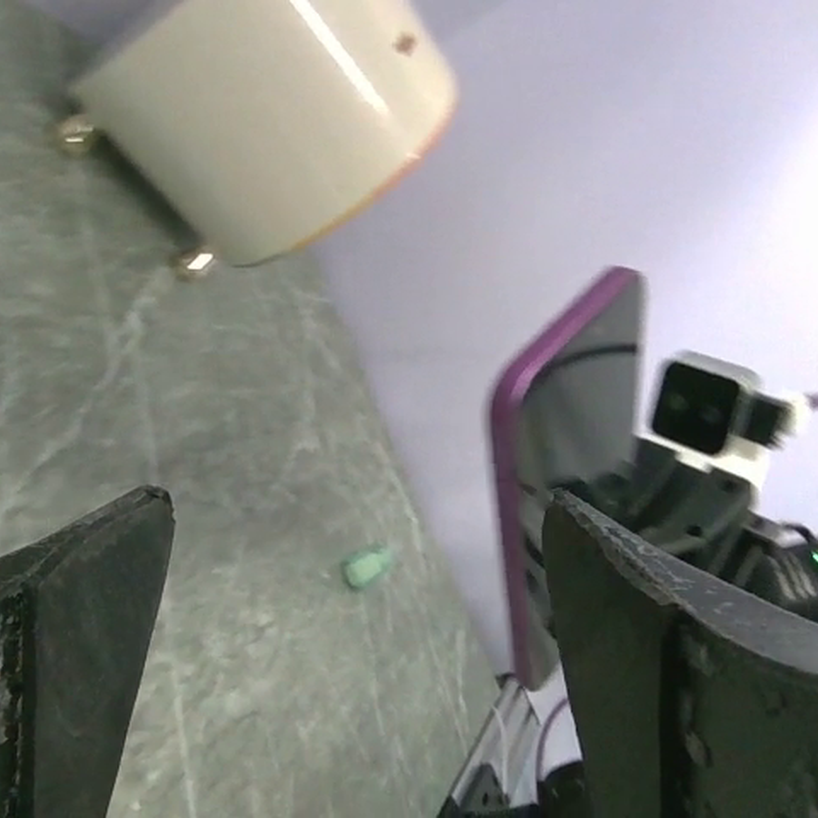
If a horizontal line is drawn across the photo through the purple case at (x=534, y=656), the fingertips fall above it.
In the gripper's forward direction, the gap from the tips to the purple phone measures 48 mm.
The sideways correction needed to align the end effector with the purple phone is 54 mm right.
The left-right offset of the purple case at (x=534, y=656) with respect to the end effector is 56 mm right.
